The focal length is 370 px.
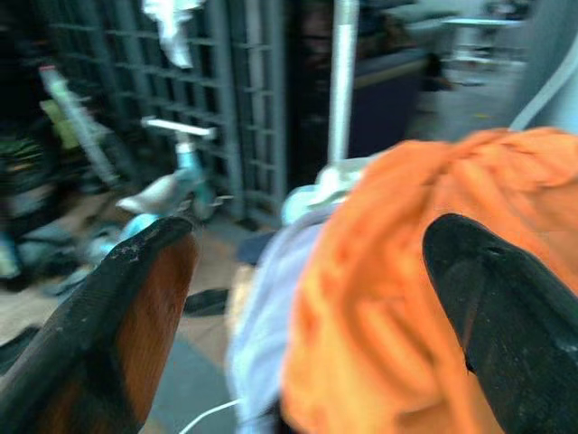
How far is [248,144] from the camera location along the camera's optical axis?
1.26m

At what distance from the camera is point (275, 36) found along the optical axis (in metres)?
1.01

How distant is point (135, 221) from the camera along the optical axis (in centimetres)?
114.3

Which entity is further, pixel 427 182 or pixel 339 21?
pixel 339 21

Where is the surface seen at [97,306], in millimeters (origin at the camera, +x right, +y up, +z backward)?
(-33, -15, -62)

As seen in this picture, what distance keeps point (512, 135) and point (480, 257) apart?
0.30 metres

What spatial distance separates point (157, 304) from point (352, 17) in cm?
111.3

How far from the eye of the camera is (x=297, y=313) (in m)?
0.22

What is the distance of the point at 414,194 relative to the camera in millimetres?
274

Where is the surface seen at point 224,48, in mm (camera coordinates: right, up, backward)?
(-201, 507, -1104)

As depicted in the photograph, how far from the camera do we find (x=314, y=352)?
0.19m

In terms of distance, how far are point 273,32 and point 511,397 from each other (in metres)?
1.09

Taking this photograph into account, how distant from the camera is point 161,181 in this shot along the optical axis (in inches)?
46.98

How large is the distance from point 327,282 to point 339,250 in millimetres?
27

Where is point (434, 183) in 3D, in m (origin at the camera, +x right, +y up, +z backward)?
(0.115, 0.027, -0.292)

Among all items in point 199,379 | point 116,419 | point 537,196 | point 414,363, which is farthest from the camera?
point 199,379

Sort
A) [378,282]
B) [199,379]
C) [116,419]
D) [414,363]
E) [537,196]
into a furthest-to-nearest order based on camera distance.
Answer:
[199,379] > [537,196] > [378,282] > [414,363] > [116,419]

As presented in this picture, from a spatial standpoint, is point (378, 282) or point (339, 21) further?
point (339, 21)

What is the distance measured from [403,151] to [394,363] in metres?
0.23

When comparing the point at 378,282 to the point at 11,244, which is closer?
the point at 378,282

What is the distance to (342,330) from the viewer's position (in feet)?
0.61

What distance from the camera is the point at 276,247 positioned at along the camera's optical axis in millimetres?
288

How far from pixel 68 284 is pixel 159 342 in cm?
129.4
